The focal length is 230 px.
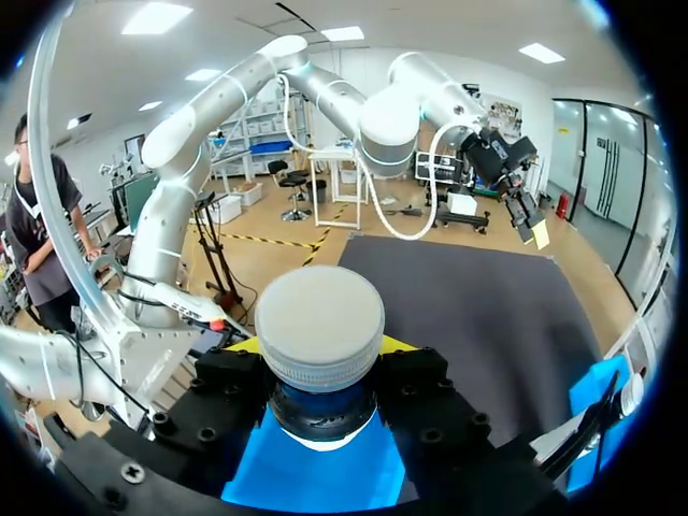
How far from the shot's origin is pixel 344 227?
7.654 feet

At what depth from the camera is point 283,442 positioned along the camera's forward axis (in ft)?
0.661

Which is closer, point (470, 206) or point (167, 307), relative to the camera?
point (167, 307)

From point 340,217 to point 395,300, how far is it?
85.37 inches

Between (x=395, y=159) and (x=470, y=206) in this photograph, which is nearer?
(x=395, y=159)

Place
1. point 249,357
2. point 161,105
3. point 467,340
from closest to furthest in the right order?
point 249,357
point 467,340
point 161,105

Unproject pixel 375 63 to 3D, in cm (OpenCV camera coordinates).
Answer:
(79.9, -336.6, 298.4)

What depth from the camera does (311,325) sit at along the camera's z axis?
0.235ft

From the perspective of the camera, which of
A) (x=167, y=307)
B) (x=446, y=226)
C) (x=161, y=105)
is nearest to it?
(x=167, y=307)

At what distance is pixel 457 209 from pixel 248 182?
288.0 cm

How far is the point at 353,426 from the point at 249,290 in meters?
1.607

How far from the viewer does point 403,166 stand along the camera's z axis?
0.394 m

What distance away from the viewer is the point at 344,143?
251.7 centimetres

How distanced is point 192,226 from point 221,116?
2687 millimetres

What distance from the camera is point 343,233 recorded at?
2.226m

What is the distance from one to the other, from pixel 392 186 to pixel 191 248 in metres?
2.945

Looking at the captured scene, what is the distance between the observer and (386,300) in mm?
417

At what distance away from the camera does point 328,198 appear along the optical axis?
3.016 m

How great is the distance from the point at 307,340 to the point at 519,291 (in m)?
0.555

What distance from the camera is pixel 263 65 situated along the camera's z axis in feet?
1.239

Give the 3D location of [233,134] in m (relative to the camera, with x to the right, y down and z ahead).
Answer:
(-2.049, -2.462, 4.029)

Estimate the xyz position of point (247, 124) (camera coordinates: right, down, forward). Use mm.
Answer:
(-1683, -2579, 3860)

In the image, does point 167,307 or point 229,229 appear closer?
point 167,307
